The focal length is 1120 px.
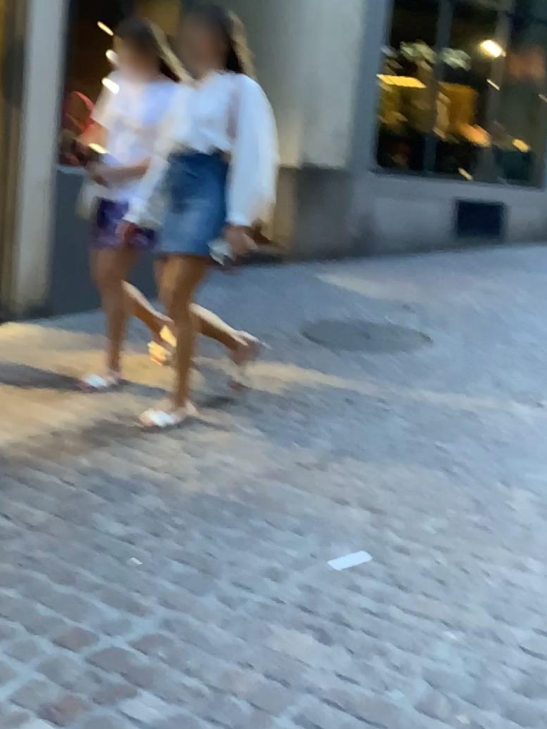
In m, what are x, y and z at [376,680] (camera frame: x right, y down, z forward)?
(0.22, 0.67, 2.43)

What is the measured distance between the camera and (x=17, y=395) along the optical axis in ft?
14.5

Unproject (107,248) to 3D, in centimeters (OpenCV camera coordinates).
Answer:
(-71, -50, 477)

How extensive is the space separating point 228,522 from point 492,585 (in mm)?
769

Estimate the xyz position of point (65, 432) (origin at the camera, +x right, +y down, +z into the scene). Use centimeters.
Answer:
(-75, 25, 400)

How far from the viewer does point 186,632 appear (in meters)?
2.60

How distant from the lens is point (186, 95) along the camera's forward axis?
14.0 feet

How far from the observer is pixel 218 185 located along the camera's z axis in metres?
4.20

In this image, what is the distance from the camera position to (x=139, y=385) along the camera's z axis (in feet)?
15.2

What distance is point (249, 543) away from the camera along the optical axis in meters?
3.12

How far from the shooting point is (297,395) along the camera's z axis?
181 inches

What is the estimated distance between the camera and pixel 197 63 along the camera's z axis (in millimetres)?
4295

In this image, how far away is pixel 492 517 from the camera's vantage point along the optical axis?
339cm
